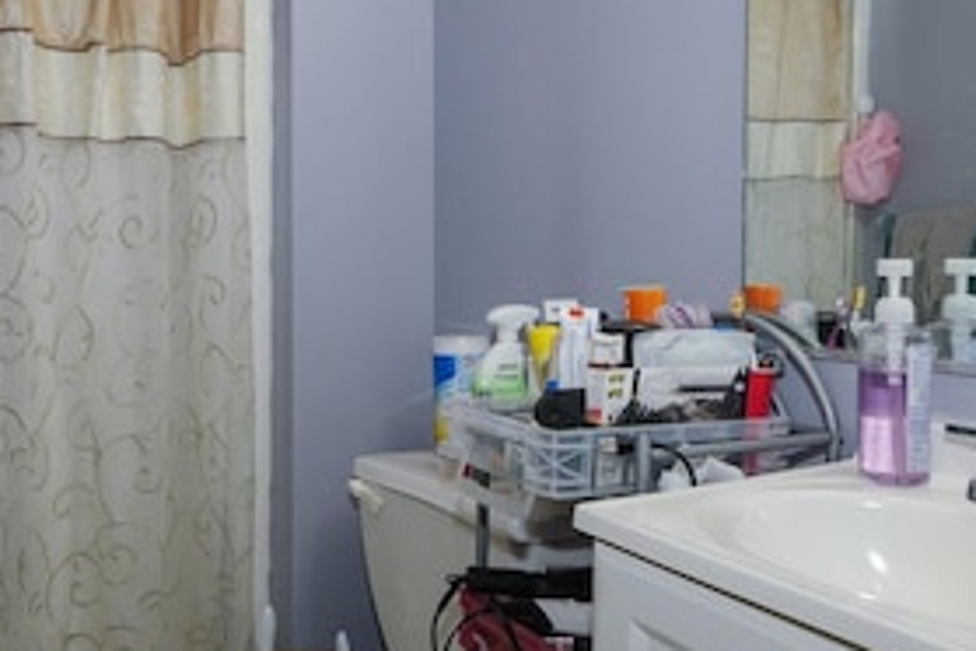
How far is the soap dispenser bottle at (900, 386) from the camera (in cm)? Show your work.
Opposite edges: (898, 258), (891, 484)
Actual span ≈ 22.6 cm
Span in the image = √((898 − 891)² + (484 − 258)²) = 226 px
Focal length ≈ 950 px
Distance = focal length × actual span / span in the image = 950 × 22.6 / 226 = 95.0 cm
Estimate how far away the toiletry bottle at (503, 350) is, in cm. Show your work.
Opposite edges: (509, 304), (499, 406)
Actual span ≈ 13.6 cm
Span in the image = √((509 − 499)² + (406 − 304)²) = 102 px
Distance = focal length × actual span / span in the image = 950 × 13.6 / 102 = 126.7 cm
